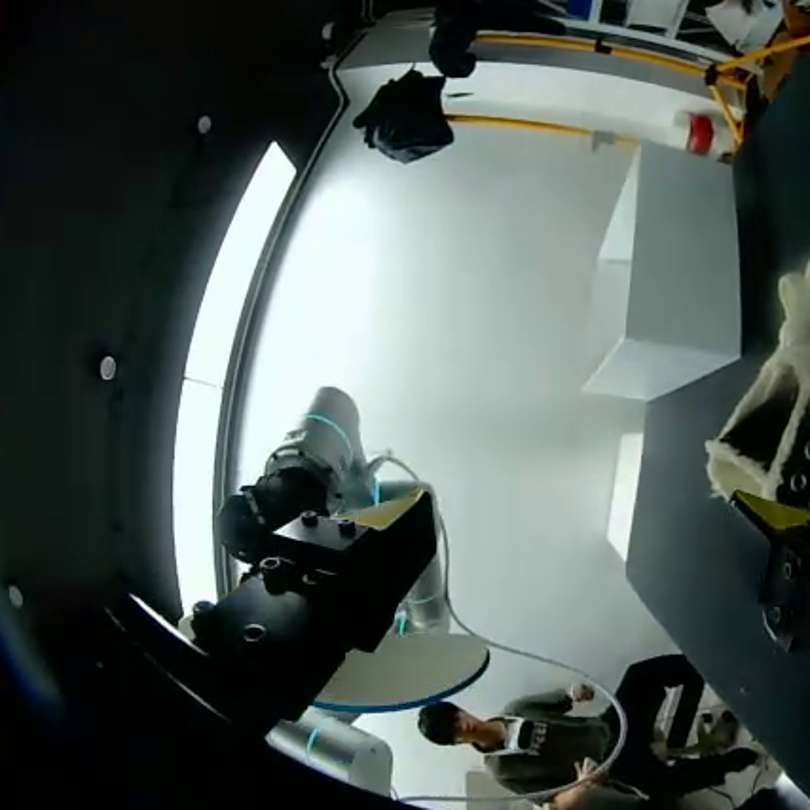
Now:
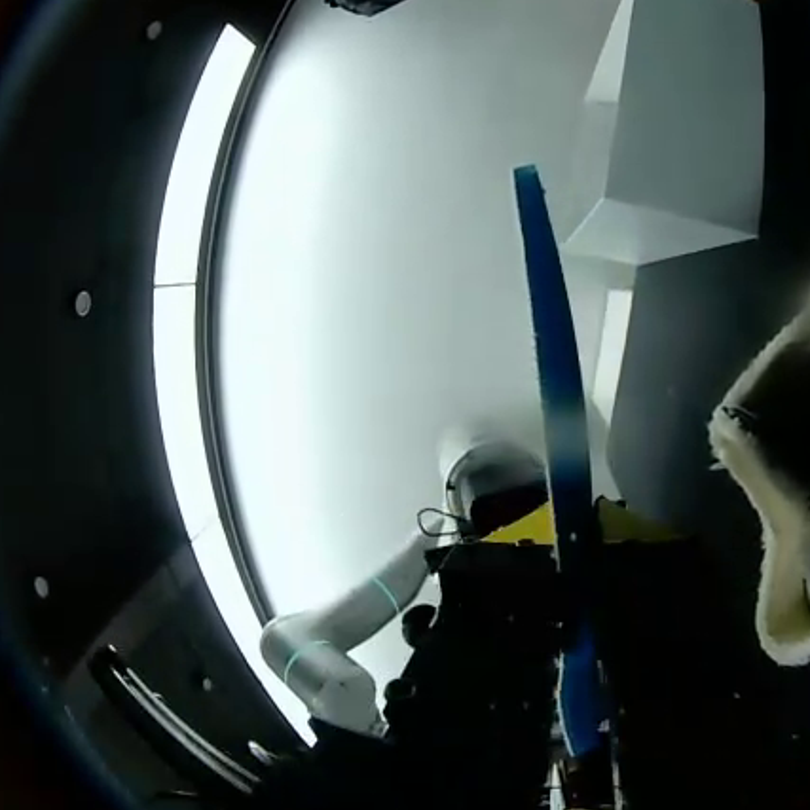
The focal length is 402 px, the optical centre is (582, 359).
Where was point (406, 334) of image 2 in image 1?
[427, 470]
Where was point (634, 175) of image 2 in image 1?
[645, 317]
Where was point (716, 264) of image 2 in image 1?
[712, 387]
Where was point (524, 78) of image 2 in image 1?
[540, 234]
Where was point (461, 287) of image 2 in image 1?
[482, 430]
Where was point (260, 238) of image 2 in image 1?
[290, 357]
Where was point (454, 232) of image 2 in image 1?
[476, 377]
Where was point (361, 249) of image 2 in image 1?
[387, 385]
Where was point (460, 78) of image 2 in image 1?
[483, 231]
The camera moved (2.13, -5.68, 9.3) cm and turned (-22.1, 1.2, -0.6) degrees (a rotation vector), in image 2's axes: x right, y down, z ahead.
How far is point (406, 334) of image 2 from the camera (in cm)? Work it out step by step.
Match in image 1: (427, 470)
Lens distortion: too large to triangulate
Depth ≈ 147.5 cm
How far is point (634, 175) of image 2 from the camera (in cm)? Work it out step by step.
Match in image 1: (645, 317)
Lens distortion: too large to triangulate
Depth ≈ 28.6 cm
